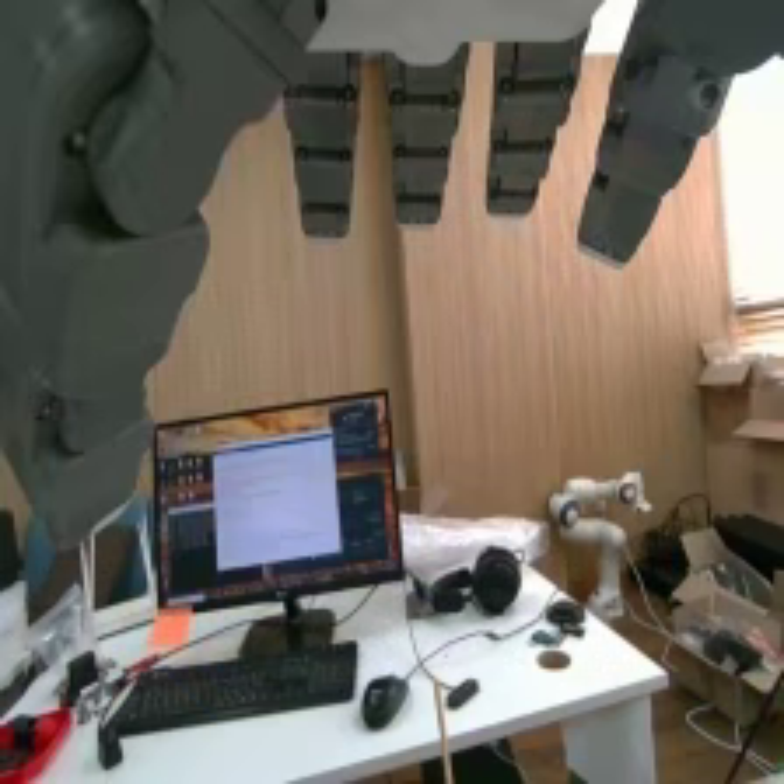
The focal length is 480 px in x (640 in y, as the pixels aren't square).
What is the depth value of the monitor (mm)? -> 1052
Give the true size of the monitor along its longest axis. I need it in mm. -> 520
